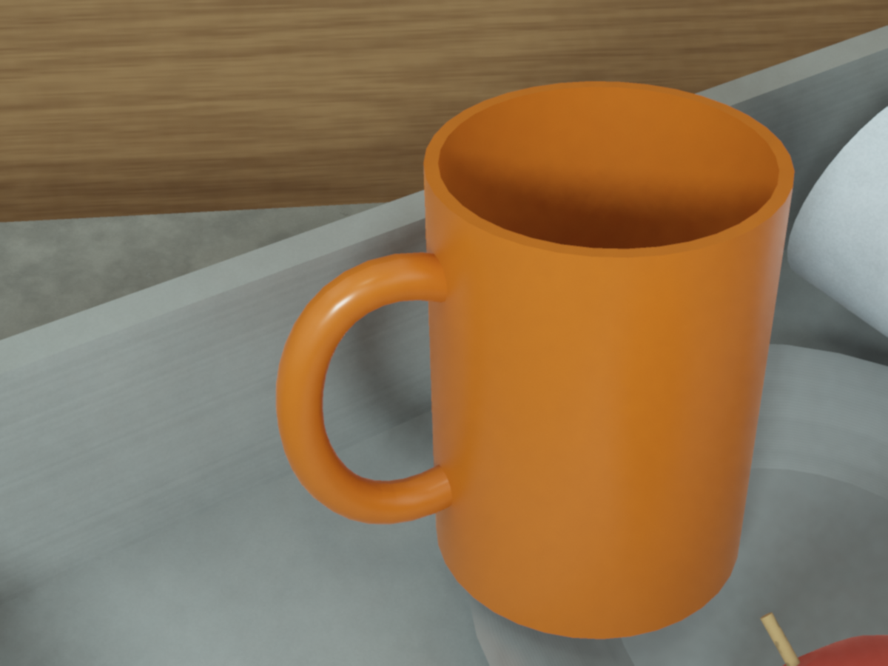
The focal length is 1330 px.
What's the camera depth reading for the mug @ (574, 351) in centimetres? Leave out the unit.

25.7

Which is closer to the camera if you compare the surface at (793, 303) and the surface at (436, 158)?

surface at (436, 158)

Can you tell how far the surface at (756, 324) is from the camera in centimetres? Leave out the unit.

26.9

Which has the larger distance to the camera, the surface at (22, 488) or the surface at (485, 227)?

surface at (22, 488)

